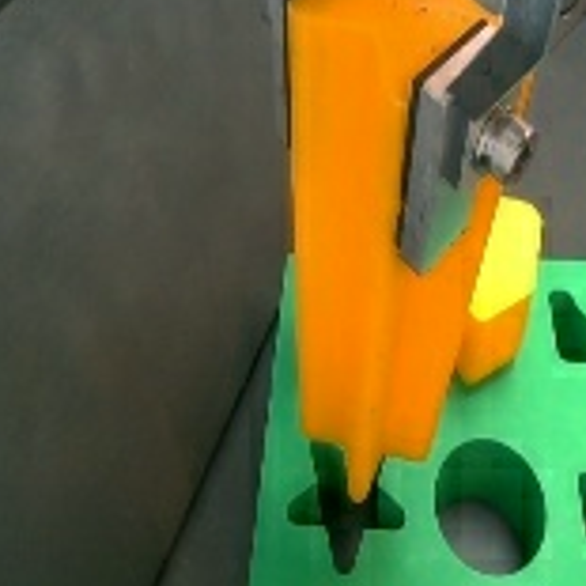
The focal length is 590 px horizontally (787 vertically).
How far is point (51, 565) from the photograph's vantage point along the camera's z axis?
29.1cm

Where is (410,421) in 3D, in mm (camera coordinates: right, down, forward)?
(38, 31, 191)

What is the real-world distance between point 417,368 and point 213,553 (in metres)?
0.196

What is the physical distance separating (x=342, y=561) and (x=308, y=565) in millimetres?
18

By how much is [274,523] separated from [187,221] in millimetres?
155

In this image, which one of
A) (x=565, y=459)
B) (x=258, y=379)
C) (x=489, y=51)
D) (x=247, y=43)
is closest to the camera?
(x=489, y=51)

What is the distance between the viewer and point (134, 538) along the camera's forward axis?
318mm

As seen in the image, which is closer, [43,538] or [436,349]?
[436,349]

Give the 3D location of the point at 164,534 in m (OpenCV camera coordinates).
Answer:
(-0.070, 0.099, 0.329)

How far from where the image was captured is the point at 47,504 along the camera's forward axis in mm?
294

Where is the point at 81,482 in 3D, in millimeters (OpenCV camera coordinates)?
(-107, 72, 306)

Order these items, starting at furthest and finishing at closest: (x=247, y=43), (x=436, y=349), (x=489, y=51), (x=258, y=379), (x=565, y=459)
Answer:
(x=247, y=43) → (x=258, y=379) → (x=565, y=459) → (x=436, y=349) → (x=489, y=51)

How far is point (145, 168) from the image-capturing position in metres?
0.357

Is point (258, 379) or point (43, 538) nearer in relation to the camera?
point (43, 538)

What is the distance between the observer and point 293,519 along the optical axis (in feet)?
0.953

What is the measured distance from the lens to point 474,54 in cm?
11.4

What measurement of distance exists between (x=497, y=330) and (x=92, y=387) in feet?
0.681

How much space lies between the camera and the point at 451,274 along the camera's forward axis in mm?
159

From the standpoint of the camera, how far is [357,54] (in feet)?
0.395

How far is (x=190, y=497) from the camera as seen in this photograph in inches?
13.47

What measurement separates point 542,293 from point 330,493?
0.489ft

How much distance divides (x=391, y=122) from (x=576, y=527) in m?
0.210

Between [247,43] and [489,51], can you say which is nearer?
[489,51]
